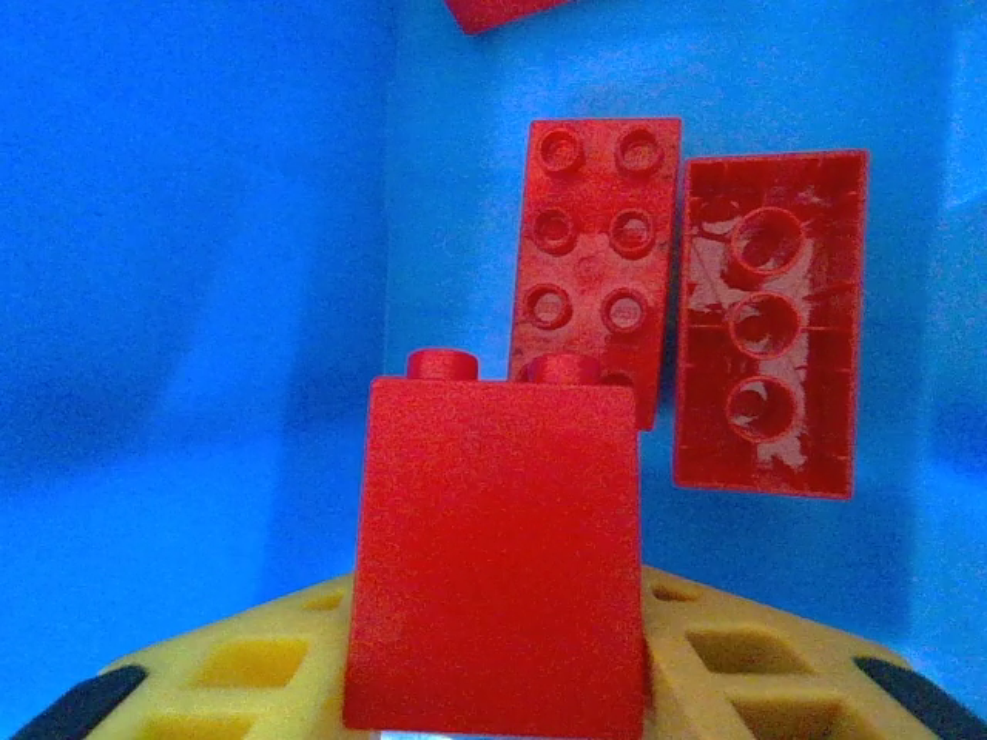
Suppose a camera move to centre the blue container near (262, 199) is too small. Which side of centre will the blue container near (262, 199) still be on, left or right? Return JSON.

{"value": "left"}

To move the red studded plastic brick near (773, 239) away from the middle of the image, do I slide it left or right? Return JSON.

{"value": "right"}

